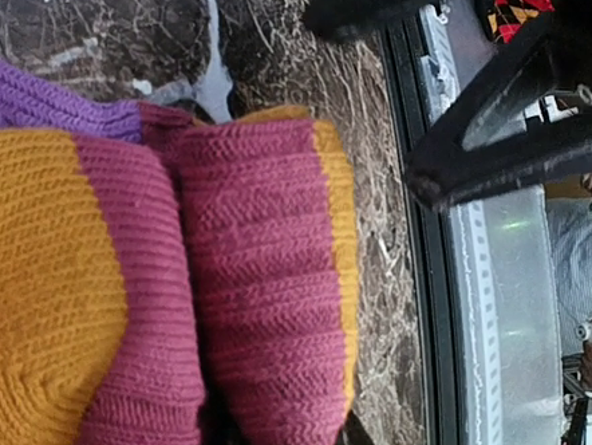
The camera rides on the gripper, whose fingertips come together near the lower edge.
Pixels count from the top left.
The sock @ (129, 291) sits 7 centimetres from the camera.
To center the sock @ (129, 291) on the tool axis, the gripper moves 3 centimetres to the left and 4 centimetres up.
